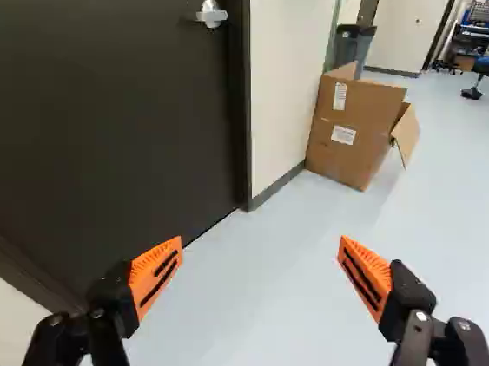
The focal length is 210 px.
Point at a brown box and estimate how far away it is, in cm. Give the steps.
Pixel: (358, 129)
Endpoints: (338, 182), (379, 82)
Span in the image = sqrt((379 - 338)^2 + (182 - 82)^2) = 108 px
Actual span ≈ 68.3 cm
Depth = focal length * actual span / span in the image = 210 * 68.3 / 108 = 132.8 cm
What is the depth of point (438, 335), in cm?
10.0
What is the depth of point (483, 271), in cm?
101.1
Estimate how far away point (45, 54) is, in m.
0.464
